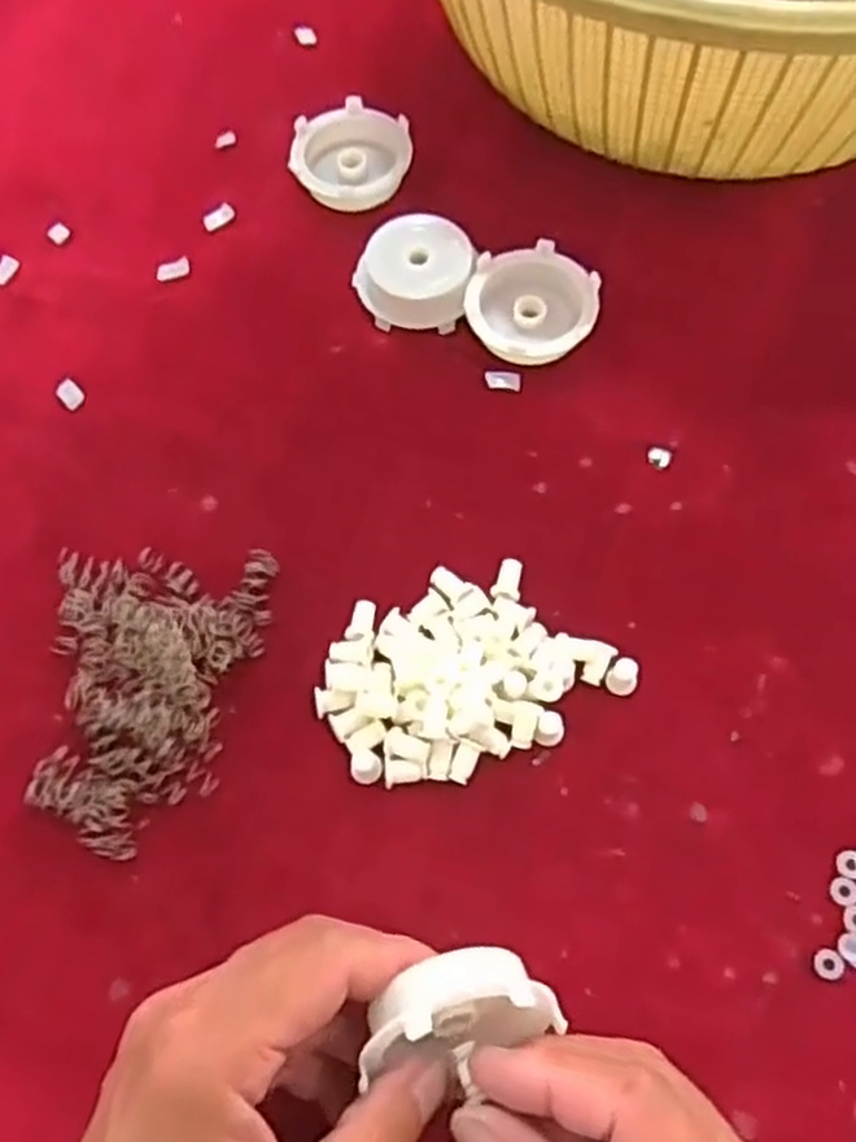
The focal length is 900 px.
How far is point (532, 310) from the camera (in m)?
0.41
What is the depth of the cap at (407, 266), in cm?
42.1
